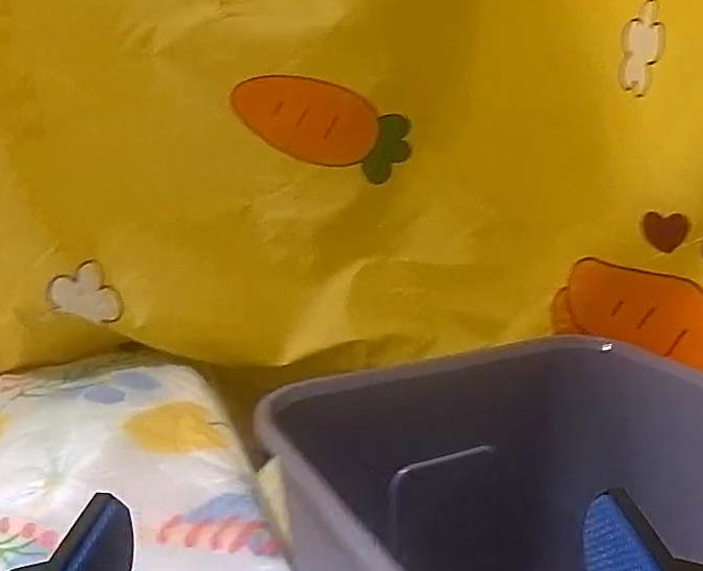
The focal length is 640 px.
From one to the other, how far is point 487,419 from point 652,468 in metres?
0.106

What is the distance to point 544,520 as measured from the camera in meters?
0.398

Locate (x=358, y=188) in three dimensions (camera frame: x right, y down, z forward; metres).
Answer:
(0.007, -0.091, 0.599)

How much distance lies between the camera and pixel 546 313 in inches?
21.37

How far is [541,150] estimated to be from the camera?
533mm

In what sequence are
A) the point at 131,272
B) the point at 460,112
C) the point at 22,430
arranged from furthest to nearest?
the point at 460,112 > the point at 131,272 > the point at 22,430

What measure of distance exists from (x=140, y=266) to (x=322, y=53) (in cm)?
24.5

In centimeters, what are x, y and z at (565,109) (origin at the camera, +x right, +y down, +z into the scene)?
(17.4, -14.7, 49.7)

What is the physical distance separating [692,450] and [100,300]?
1.452 ft

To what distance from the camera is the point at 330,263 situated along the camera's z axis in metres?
0.613

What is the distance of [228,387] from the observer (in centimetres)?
60.6

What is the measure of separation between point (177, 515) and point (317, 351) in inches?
10.88

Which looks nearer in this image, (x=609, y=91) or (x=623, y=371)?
(x=623, y=371)

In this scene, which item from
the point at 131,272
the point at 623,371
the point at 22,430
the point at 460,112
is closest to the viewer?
the point at 623,371

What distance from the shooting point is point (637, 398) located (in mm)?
354

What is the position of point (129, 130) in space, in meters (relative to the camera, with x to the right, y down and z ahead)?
(-0.192, -0.137, 0.527)

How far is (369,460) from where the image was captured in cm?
34.1

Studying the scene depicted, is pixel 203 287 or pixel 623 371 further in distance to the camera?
pixel 203 287

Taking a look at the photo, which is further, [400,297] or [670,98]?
[400,297]

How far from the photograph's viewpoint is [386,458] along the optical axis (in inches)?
13.60

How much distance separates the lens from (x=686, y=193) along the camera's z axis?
1.295ft

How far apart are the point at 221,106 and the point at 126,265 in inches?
6.49

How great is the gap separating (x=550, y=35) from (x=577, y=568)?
0.417m
